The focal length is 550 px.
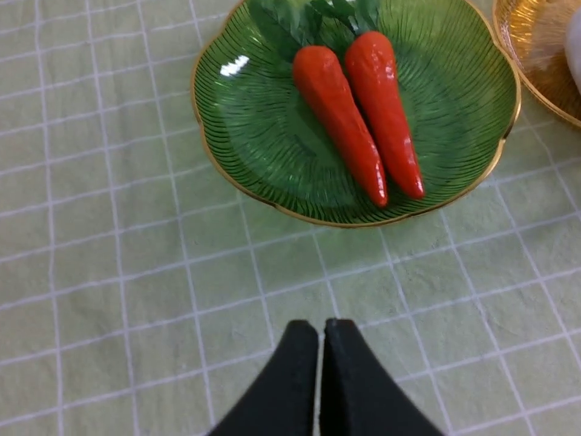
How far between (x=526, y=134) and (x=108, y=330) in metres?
0.346

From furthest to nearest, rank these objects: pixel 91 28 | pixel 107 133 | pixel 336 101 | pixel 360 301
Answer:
pixel 91 28, pixel 107 133, pixel 336 101, pixel 360 301

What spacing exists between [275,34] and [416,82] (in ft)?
0.406

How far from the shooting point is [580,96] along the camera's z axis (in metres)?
0.441

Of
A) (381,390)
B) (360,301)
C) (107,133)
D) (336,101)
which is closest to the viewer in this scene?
(381,390)

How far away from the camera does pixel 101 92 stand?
1.576ft

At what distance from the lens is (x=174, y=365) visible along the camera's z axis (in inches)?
14.43

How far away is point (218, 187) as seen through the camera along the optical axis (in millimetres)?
429

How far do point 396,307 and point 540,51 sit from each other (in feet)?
0.858

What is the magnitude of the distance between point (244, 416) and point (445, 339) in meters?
0.309

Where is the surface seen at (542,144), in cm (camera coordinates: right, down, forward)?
(19.7, -5.8, 42.4)

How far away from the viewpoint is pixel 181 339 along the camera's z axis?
1.230 feet

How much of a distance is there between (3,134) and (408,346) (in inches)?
14.53

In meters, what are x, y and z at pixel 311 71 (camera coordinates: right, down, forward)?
(0.016, -0.114, 0.426)

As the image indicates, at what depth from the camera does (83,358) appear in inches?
14.72

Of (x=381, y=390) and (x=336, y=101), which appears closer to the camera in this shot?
(x=381, y=390)

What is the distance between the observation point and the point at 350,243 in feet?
1.306

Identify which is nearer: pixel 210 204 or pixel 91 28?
pixel 210 204

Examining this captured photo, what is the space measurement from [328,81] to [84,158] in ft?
0.677

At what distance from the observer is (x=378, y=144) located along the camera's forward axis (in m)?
0.415

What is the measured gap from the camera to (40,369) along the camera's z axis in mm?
372

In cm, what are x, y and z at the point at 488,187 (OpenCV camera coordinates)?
(15.0, -2.3, 41.0)

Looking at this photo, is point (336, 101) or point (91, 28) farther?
point (91, 28)
